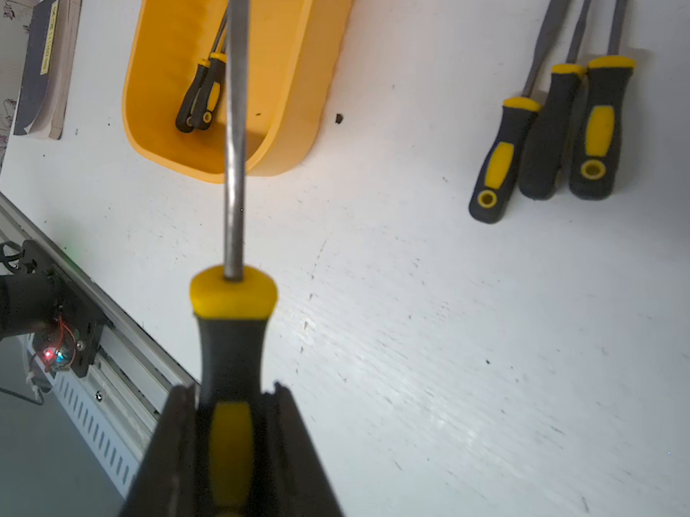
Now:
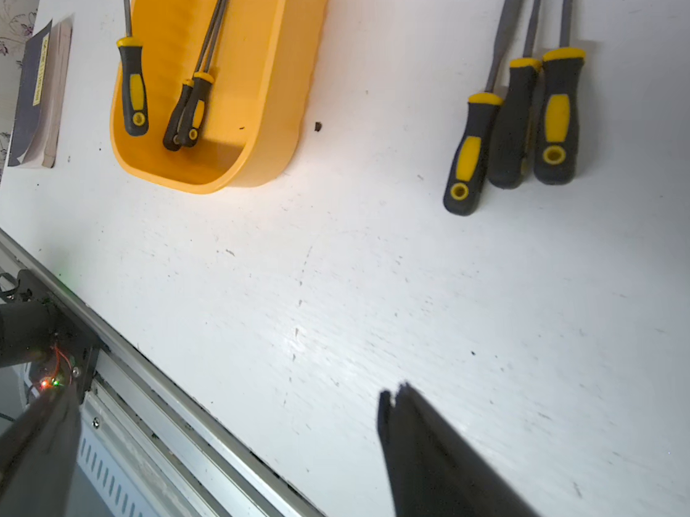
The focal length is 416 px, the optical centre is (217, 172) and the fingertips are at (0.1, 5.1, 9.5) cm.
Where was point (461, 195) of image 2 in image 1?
[489, 203]
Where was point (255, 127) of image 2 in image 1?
[276, 118]
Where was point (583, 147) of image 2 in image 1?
[624, 162]
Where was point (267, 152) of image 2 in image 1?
[285, 143]
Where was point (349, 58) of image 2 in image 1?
[376, 49]
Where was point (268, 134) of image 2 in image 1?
[289, 125]
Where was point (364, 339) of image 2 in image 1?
[375, 338]
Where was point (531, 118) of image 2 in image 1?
[570, 127]
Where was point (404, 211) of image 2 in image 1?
[425, 213]
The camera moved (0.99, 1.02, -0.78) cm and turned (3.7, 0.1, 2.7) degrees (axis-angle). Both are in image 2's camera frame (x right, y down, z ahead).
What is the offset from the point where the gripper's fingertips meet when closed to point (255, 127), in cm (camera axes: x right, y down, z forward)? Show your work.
Match in image 1: (276, 118)
Lens distortion: small
With the camera's turn undone = (276, 118) rotated by (-3.7, -0.1, -2.7) degrees = (273, 142)
Parallax in x = 273 - 255 = 18 px
Pixels from centre = 273 - 217 = 56 px
Depth = (focal length × move right - pixels from centre × move ahead) / parallax = (416 × 0.99 - 56 × (-0.78)) / 18 = (411.84 - (-43.68)) / 18 = 455.52 / 18 = 25.3 cm
Right of the camera ≈ 2.3 cm
Down from the camera ≈ -2.5 cm
Offset = (right, down, depth) - fingertips = (2.3, -2.5, 25.3) - (0.1, 5.1, 9.5) = (2.2, -7.6, 15.8) cm
Would the fingertips close on that exact spot? no
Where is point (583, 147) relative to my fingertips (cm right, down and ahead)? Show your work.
Match in image 1: (624, 162)
Lens distortion: small
With the camera's turn undone = (624, 162) rotated by (-3.7, -0.1, -2.7) degrees = (622, 170)
Parallax in x = 622 - 583 = 39 px
Pixels from centre = 622 - 217 = 405 px
Depth = (focal length × move right - pixels from centre × move ahead) / parallax = (416 × 0.99 - 405 × (-0.78)) / 39 = (411.84 - (-315.9)) / 39 = 727.74 / 39 = 18.7 cm
Right of the camera = (x - centre x) × depth / focal length = (583 - 217) × 18.7 / 416 = 16.5 cm
Down from the camera = (y - centre y) × depth / focal length = (147 - 172) × 18.7 / 416 = -1.1 cm
Offset = (right, down, depth) - fingertips = (16.5, -1.1, 18.7) - (0.1, 5.1, 9.5) = (16.4, -6.2, 9.2) cm
Would the fingertips close on that exact spot? no
